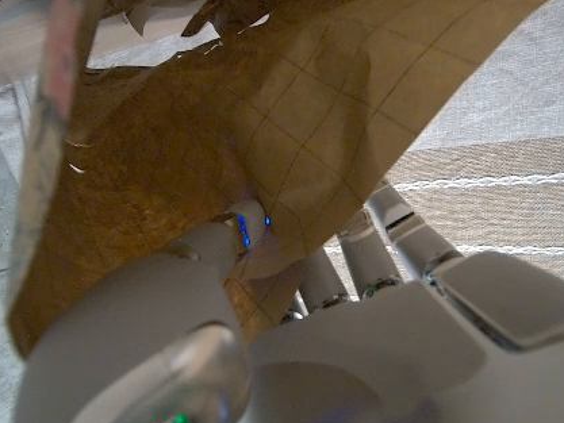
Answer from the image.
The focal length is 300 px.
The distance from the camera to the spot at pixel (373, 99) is 11.1 centimetres.
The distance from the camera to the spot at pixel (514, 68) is 39.3 centimetres.
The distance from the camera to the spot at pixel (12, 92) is 72.8 centimetres.
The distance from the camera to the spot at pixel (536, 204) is 43.3 centimetres.
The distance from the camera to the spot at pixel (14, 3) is 29.1 centimetres.
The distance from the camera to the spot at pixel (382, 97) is 10.9 centimetres.
